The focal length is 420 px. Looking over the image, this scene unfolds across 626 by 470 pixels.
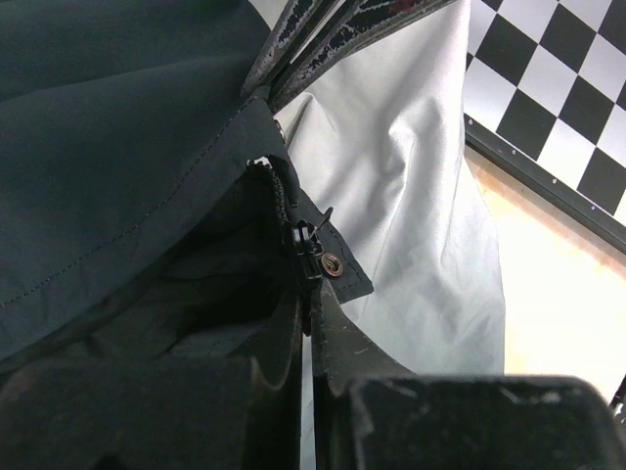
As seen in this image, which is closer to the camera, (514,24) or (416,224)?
(416,224)

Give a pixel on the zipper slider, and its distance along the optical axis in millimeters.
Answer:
(304, 250), 124 millimeters

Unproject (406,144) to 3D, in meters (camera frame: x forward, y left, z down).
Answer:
(0.211, -0.047, -0.045)

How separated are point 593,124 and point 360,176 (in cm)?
18.6

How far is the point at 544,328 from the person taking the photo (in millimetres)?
291

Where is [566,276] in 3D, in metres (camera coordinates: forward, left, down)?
(0.296, -0.179, 0.029)

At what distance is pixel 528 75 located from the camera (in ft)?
0.908

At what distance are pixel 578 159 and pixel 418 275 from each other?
0.495ft

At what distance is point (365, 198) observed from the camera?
0.718ft

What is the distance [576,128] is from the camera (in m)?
0.284

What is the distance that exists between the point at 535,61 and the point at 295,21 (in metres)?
0.241

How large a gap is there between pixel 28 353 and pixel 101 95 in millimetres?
104

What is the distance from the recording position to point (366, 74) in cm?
21.5

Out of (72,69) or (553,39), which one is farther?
(553,39)

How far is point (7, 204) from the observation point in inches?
6.15

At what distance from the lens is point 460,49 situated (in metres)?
0.203

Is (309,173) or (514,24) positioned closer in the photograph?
(309,173)

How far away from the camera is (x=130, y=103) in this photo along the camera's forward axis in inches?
6.57
